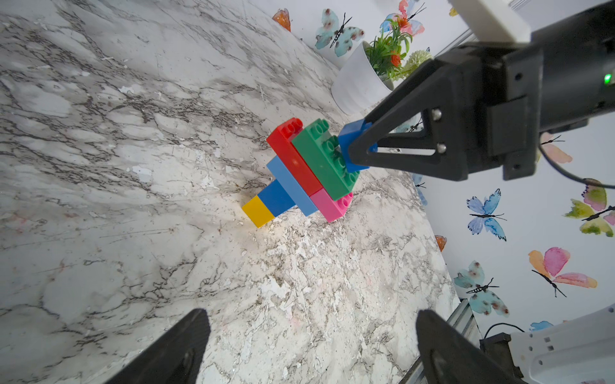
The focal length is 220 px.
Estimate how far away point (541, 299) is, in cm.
56.7
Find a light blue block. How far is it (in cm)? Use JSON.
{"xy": [282, 175], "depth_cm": 18.9}
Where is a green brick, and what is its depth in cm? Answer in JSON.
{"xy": [315, 143], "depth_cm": 16.5}
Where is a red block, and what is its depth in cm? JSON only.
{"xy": [282, 135], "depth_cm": 16.9}
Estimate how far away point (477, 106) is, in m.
0.112
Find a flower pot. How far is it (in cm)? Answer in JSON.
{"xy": [357, 90], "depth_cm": 50.1}
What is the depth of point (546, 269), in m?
0.563
